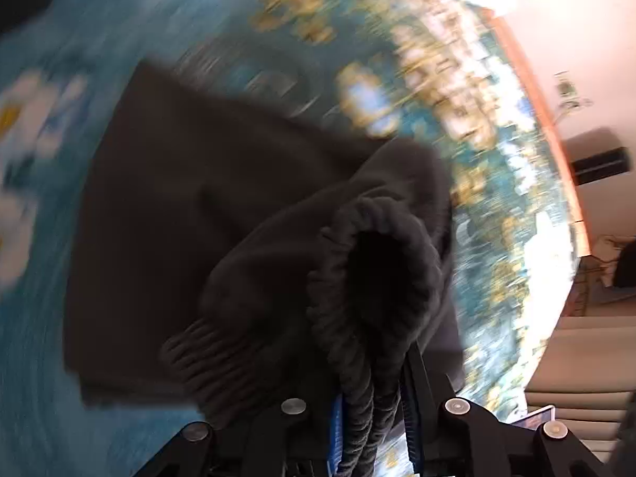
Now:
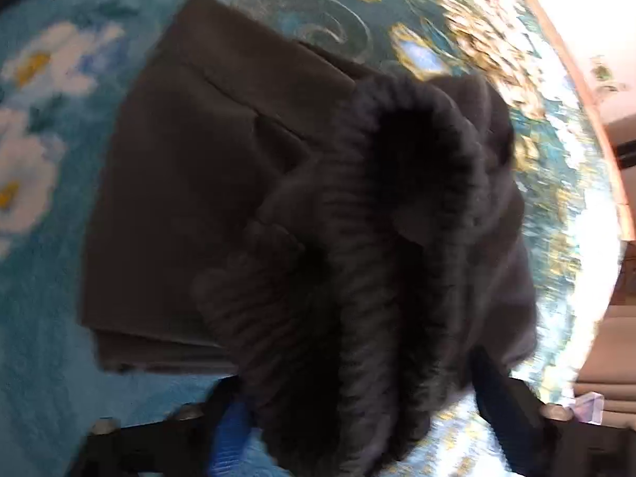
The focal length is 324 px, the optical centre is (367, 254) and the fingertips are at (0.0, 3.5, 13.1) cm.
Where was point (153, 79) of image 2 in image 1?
[111, 155]
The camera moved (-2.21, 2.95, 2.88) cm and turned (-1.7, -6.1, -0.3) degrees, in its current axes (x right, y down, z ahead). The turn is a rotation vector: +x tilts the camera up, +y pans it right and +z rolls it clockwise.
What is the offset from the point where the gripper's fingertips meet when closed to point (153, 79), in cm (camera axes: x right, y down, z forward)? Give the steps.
Same point in image 1: (111, 155)
Lens distortion: too large to triangulate
Depth by eye ≈ 14.1 cm
Right of the camera ≈ -12.8 cm
Down from the camera ≈ -10.6 cm
From the fingertips = (right, down, depth) - fingertips = (-12.8, -10.6, 14.1) - (0.0, 3.5, 13.1) = (-12.8, -14.1, 1.0) cm
Between the fingers? no
